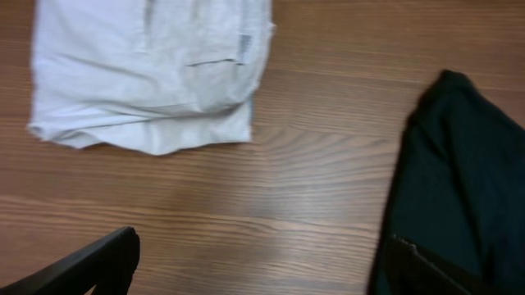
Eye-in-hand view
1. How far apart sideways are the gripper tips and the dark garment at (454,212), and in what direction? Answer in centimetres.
My estimate is 25.2 cm right.
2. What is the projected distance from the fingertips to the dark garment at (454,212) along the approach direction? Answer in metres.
0.205 m.
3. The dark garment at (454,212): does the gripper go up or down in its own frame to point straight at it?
Go down.
